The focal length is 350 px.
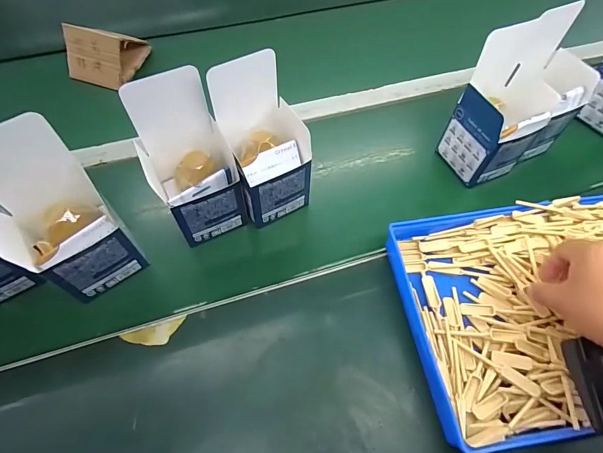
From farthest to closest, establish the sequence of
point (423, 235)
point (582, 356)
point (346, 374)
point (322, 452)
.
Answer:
point (423, 235)
point (346, 374)
point (322, 452)
point (582, 356)

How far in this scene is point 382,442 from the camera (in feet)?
1.118

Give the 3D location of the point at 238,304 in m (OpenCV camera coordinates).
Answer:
(-0.074, 0.091, 0.412)

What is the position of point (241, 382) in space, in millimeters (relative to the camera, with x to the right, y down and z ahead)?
(-64, 165, 375)

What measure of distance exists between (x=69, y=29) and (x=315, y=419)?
66.8cm

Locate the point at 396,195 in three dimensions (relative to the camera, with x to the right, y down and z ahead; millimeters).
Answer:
(149, -49, 552)

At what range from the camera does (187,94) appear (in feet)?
1.198

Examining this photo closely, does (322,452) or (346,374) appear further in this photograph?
(346,374)

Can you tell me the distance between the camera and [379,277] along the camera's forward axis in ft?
1.398

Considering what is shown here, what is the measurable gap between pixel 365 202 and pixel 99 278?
365mm

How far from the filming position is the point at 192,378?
373 mm

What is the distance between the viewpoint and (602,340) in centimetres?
27.6

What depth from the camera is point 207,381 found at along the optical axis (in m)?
0.374

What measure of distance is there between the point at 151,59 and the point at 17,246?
46.0 cm

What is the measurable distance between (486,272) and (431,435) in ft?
0.619

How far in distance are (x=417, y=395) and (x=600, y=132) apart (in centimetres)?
52.6

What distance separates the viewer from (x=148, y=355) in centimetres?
37.7

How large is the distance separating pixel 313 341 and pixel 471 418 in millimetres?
166

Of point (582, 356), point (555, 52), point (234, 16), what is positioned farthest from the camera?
point (234, 16)

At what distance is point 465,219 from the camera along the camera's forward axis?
43.8 centimetres

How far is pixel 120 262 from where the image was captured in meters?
0.394

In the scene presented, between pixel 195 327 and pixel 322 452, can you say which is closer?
pixel 322 452
